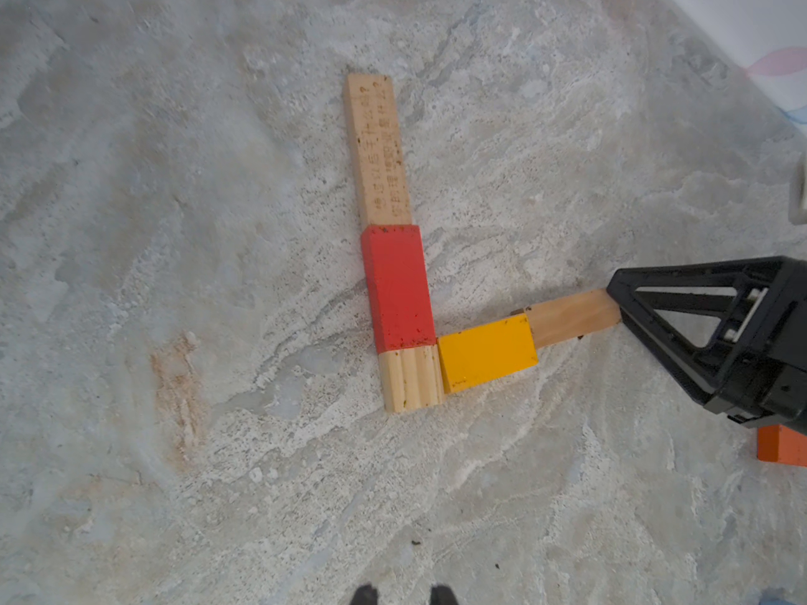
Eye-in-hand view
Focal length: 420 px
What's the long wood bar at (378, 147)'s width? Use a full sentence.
The width of the long wood bar at (378, 147) is 0.026 metres.
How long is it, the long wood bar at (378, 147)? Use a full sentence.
Taking its longest dimension, the long wood bar at (378, 147) measures about 0.076 metres.
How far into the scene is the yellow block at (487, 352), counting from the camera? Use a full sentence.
The scene depth at the yellow block at (487, 352) is 0.231 metres.
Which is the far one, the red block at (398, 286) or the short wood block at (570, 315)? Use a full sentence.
From the camera's viewpoint, the farther of the red block at (398, 286) and the short wood block at (570, 315) is the short wood block.
